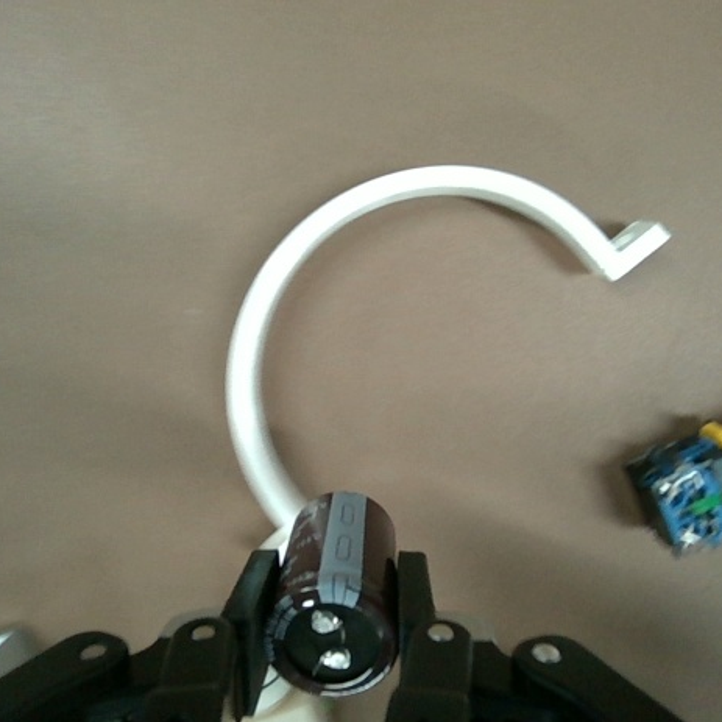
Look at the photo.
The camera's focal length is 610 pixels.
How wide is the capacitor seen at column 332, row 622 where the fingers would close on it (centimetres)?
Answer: About 2.6 centimetres.
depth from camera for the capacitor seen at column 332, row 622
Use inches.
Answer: About 5.1 inches.
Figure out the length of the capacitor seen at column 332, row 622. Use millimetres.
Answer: About 49 millimetres.
